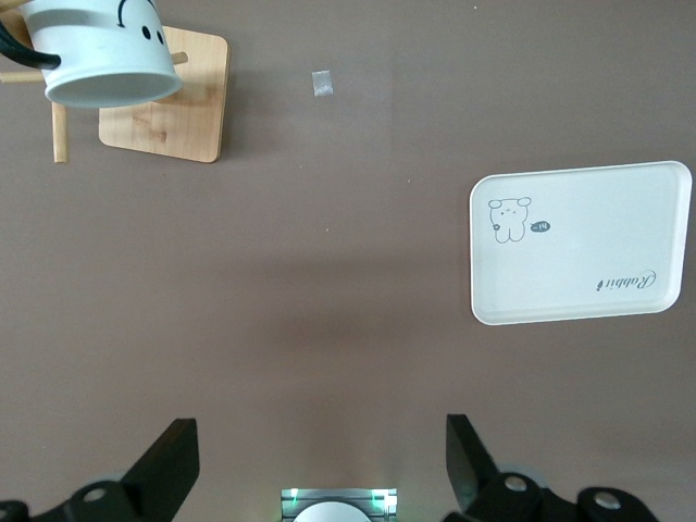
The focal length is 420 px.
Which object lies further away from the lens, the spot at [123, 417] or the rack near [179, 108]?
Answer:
spot at [123, 417]
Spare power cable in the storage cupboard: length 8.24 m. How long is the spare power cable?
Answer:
8.24 m
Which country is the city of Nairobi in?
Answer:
Kenya
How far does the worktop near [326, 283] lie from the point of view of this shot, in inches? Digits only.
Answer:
24.4
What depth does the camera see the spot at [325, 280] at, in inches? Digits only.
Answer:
24.4
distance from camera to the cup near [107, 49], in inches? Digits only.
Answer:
11.1
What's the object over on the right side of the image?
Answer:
It's a white rectangular tray with rounded corners.
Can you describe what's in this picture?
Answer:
A view over a plain brownish-grey surface with a white mug on a wooden rack, a white tray with a cartoon animal drawing, and dark gripper parts along the bottom edge.
